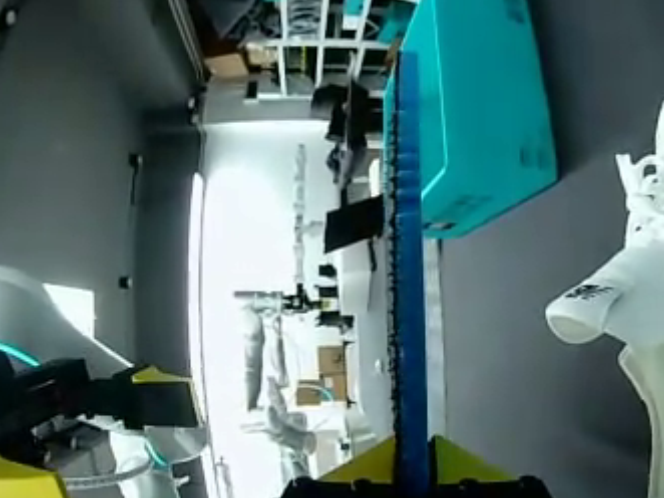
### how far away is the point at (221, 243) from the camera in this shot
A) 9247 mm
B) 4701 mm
B) 4701 mm

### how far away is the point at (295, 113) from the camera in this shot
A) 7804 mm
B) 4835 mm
B) 4835 mm

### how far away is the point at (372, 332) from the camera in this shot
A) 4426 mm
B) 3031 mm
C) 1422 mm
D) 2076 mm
D) 2076 mm

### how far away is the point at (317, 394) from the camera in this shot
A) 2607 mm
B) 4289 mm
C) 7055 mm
B) 4289 mm

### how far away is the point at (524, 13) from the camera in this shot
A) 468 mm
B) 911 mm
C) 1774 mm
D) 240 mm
A) 468 mm

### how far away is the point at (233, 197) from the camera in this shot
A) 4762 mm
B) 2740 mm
A) 4762 mm

